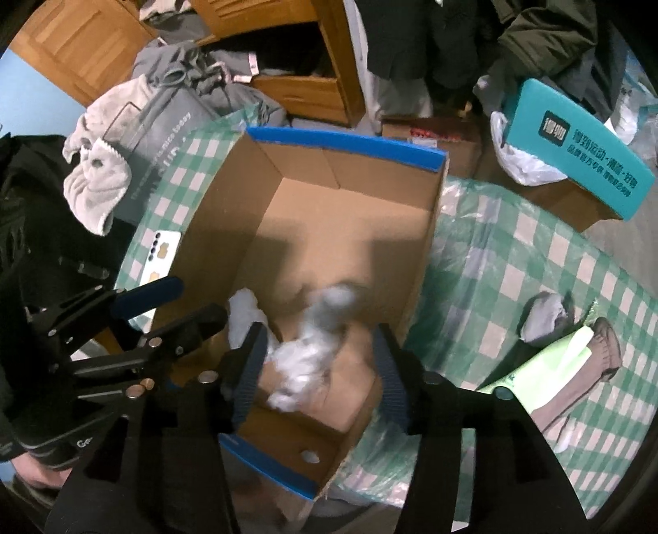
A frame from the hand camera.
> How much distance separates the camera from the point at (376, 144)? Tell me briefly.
The camera is separated from the point at (376, 144) by 8.0 inches.
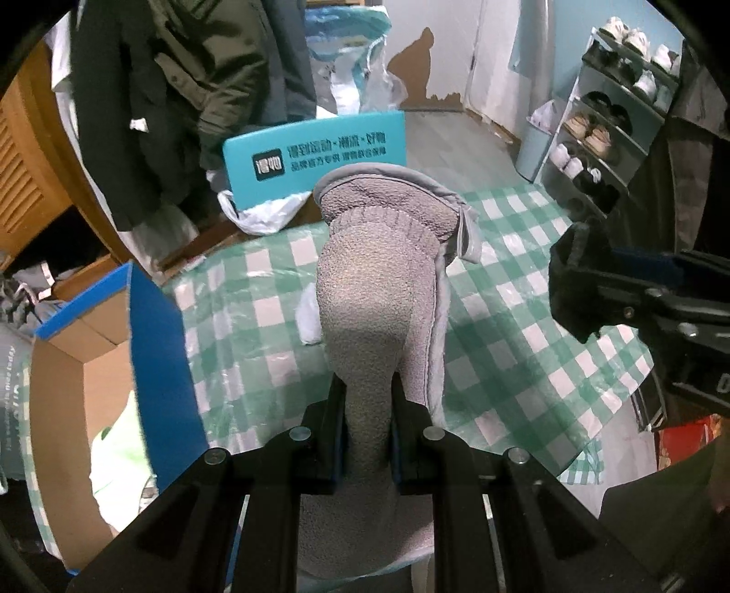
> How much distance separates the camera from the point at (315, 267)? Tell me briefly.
The camera is separated from the point at (315, 267) by 13.3 inches.
